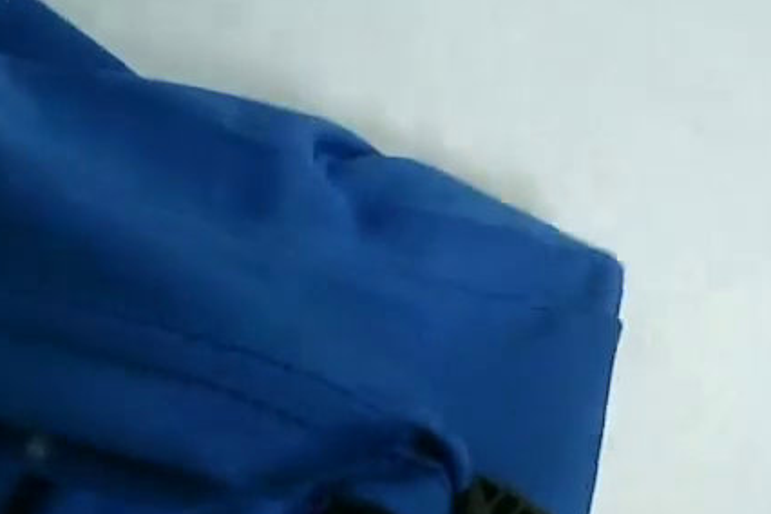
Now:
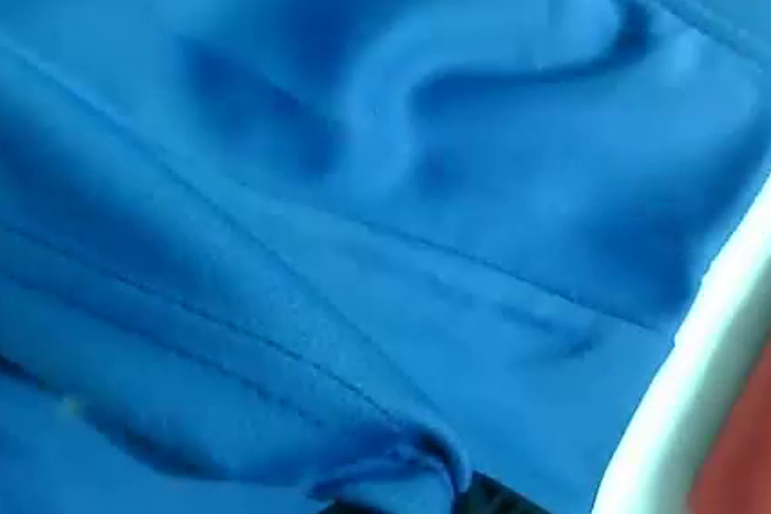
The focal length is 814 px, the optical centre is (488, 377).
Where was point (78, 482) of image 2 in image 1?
out of view
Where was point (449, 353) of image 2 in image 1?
out of view
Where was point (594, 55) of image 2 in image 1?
out of view
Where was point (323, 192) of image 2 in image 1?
out of view
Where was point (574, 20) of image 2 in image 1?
out of view
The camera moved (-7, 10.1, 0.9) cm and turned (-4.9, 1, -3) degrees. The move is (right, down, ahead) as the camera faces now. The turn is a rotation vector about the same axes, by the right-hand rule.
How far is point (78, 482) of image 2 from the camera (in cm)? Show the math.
Same point in image 1: out of view, so can't triangulate
Estimated depth ≈ 15.2 cm
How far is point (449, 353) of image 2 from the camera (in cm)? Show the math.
Same point in image 1: out of view, so can't triangulate
Estimated depth ≈ 17.4 cm
